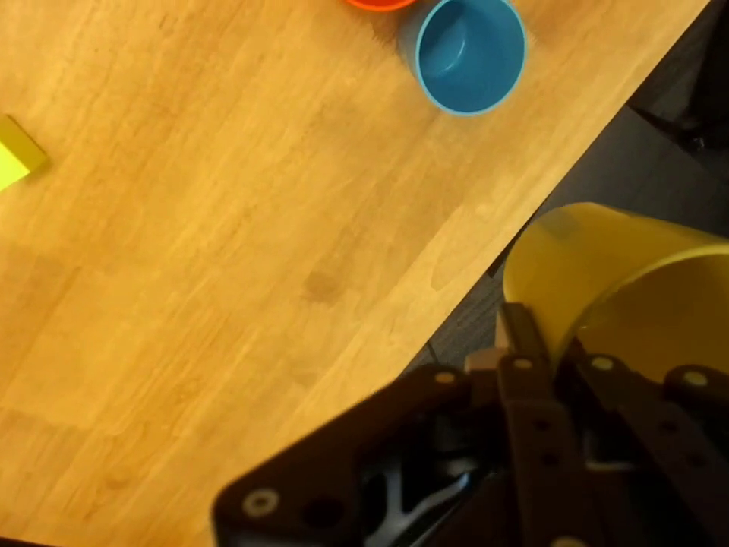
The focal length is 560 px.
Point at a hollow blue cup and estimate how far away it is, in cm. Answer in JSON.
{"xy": [473, 56], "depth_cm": 42.3}
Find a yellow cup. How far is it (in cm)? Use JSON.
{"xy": [606, 243], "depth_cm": 15.5}
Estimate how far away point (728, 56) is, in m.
1.285
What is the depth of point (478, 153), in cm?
48.9
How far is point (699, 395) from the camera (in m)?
0.116
